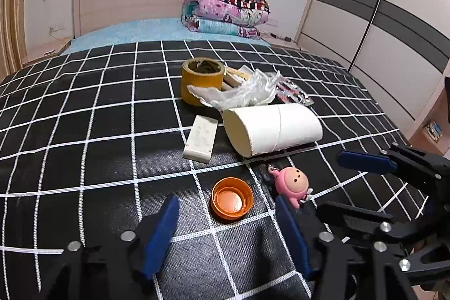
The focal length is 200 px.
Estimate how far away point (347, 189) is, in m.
0.180
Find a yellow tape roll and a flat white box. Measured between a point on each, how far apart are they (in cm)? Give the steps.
Yellow tape roll: pixel (202, 79), depth ≈ 19.1 cm
Flat white box: pixel (200, 138), depth ≈ 17.7 cm
Offset in the image plane ≈ 6.2 cm
Depth offset = 19.1 - 17.7 = 1.4 cm
Total distance = √(offset in the image plane² + depth offset²) = √(6.2² + 1.4²) = 6.4 cm
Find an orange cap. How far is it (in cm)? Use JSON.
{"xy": [232, 198], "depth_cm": 14.4}
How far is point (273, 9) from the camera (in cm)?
168.0
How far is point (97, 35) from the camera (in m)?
1.092
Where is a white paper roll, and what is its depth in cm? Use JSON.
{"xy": [270, 130], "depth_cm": 16.8}
